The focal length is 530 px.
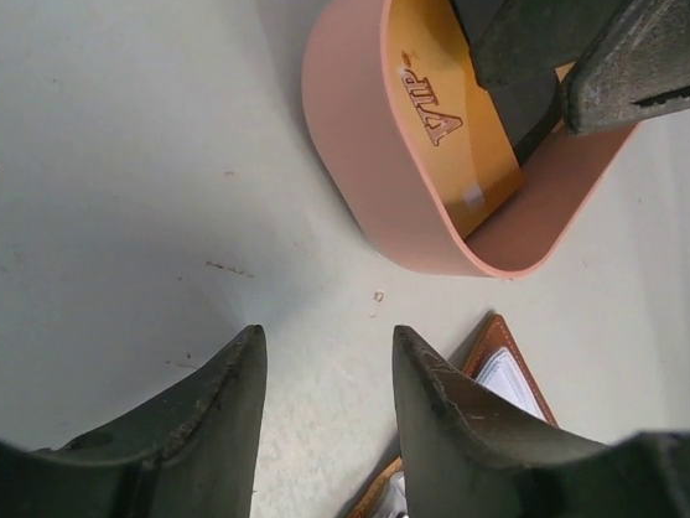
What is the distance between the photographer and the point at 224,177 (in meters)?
0.149

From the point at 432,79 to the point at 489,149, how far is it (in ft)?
0.115

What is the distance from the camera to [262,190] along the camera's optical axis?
157 millimetres

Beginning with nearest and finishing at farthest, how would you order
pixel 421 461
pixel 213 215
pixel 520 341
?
1. pixel 421 461
2. pixel 213 215
3. pixel 520 341

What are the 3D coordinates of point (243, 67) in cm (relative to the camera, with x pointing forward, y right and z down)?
(15.4, -2.9, -5.5)

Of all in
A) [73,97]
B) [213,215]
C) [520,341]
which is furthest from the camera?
[520,341]

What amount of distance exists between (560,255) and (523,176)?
0.069 metres

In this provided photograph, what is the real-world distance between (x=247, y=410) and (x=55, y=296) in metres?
0.054

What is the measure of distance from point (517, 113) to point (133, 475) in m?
0.199

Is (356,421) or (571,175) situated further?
(571,175)

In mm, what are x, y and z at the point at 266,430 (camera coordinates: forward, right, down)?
(156, -23, 51)

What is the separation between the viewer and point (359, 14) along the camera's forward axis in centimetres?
13.6

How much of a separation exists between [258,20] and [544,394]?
0.664 feet

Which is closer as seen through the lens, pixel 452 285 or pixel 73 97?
pixel 73 97

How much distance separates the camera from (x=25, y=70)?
11.9 cm

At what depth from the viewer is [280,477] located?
159 millimetres

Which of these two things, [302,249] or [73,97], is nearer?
[73,97]

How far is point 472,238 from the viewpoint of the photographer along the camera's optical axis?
0.194 metres

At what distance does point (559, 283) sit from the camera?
260 millimetres

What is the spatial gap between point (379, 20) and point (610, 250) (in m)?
0.221

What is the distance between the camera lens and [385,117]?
131 mm

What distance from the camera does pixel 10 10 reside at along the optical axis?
0.385 feet

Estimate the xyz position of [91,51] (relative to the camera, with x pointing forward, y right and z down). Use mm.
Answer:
(128, -61, -50)
